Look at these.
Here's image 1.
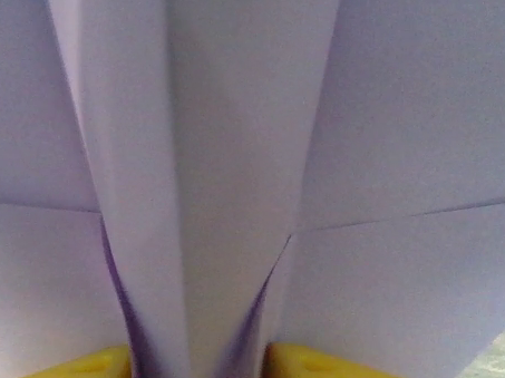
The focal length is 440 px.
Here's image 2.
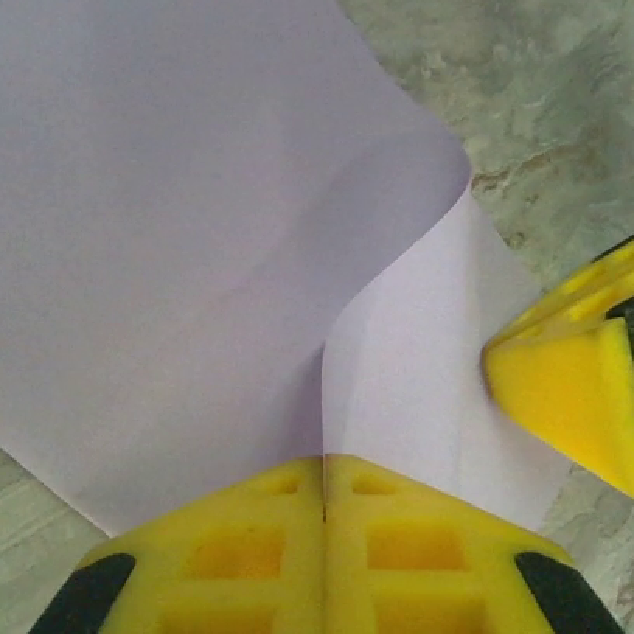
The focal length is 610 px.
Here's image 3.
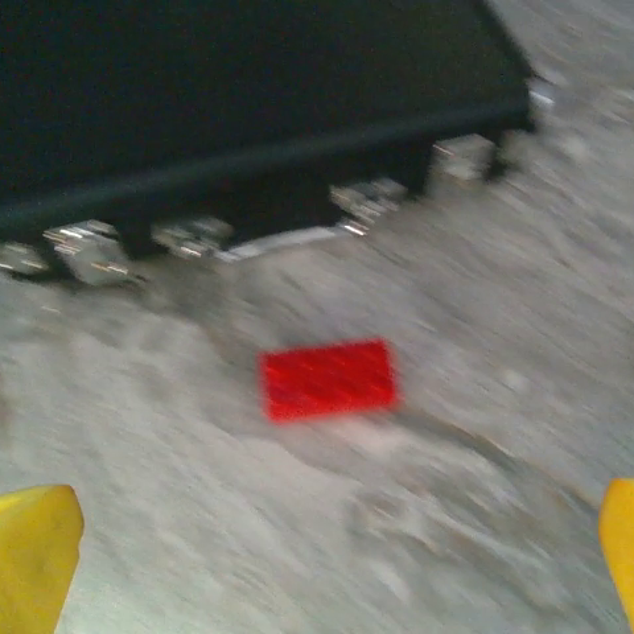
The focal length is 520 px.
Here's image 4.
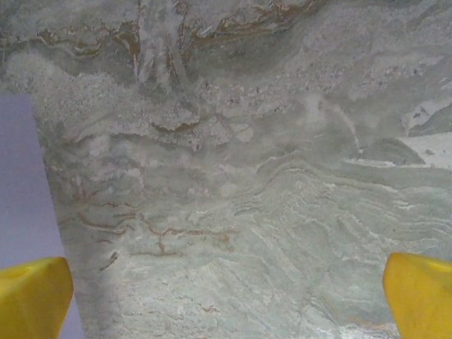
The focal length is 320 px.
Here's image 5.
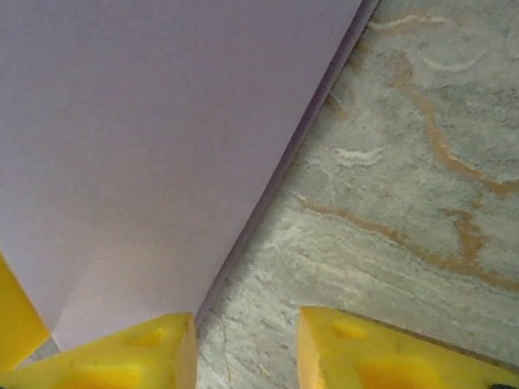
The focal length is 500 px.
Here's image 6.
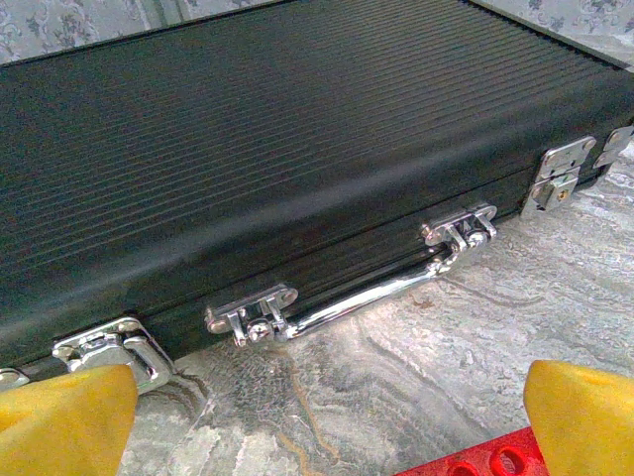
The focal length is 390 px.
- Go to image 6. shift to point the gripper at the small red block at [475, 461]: 4.7 cm to the right, 4.5 cm down
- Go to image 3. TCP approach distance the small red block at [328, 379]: 14.2 cm
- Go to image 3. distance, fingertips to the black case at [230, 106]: 21.7 cm
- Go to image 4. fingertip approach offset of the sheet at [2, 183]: 12.4 cm
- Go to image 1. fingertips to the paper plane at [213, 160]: 4.6 cm
